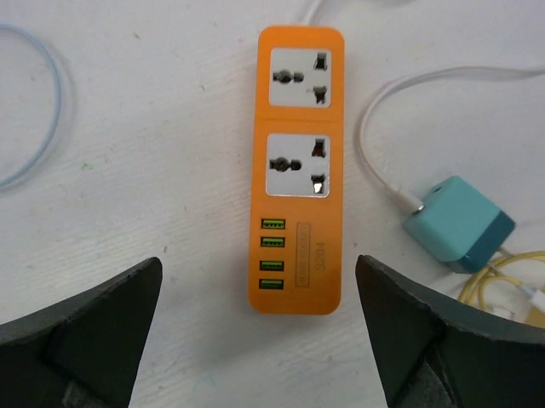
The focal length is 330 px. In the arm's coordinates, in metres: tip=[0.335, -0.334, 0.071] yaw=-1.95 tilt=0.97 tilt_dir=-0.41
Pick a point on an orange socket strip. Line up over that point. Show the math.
Orange socket strip: at (295, 229)
Spot straight below the gripper: (259, 260)
Error right in the image ≈ 0.019 m
Error up in the image ≈ 0.015 m
Image right, in the arm's axes = (cos(yaw), sin(yaw)) = (cos(-1.95), sin(-1.95)) = (-0.370, -0.929)
Image up, in the arm's axes = (-sin(yaw), cos(yaw)) = (0.929, -0.370)
Move = error right * image right + error up * image up = 0.019 * (-0.370, -0.929) + 0.015 * (0.929, -0.370) = (0.007, -0.023) m
Goal = tip + move = (0.335, -0.334) + (0.007, -0.023) = (0.342, -0.357) m
Length of the move = sqrt(0.007^2 + (-0.023)^2) = 0.024 m
Lined up to begin with (within 0.02 m)? 0.024 >= 0.02, so no
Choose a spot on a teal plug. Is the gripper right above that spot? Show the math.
Teal plug: at (462, 229)
Spot straight below the gripper: (259, 260)
Error right in the image ≈ 0.113 m
Error up in the image ≈ 0.017 m
Image right, in the arm's axes = (cos(yaw), sin(yaw)) = (cos(-1.95), sin(-1.95)) = (-0.370, -0.929)
Image up, in the arm's axes = (-sin(yaw), cos(yaw)) = (0.929, -0.370)
Move = error right * image right + error up * image up = 0.113 * (-0.370, -0.929) + 0.017 * (0.929, -0.370) = (-0.026, -0.111) m
Goal = tip + move = (0.335, -0.334) + (-0.026, -0.111) = (0.309, -0.445) m
Length of the move = sqrt((-0.026)^2 + (-0.111)^2) = 0.114 m
Lined up (within 0.02 m)? 0.114 >= 0.02, so no
